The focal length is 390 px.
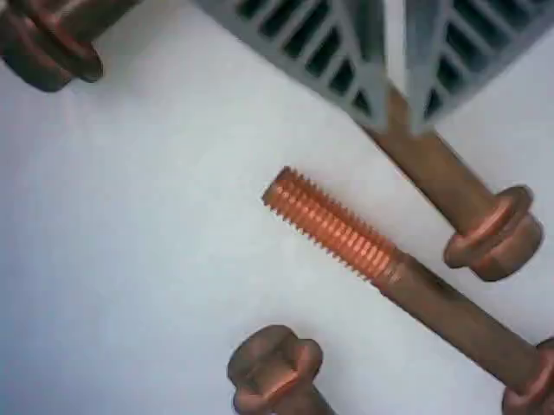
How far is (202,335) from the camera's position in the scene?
17.4 centimetres

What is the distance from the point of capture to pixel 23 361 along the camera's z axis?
0.533ft

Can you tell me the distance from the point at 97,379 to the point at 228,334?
0.06 m

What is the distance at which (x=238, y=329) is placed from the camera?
17.7 centimetres

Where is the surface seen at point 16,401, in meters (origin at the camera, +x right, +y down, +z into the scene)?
(-0.104, 0.077, 0.155)

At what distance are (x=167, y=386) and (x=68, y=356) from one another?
4.4 cm

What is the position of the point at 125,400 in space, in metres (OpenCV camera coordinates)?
(-0.061, 0.078, 0.159)

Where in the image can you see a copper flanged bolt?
[449,195]

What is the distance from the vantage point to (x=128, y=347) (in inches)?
6.67

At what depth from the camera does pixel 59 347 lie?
16.7 cm

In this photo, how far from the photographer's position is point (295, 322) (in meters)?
0.18

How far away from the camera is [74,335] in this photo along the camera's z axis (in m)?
0.17

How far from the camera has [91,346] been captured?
168 mm
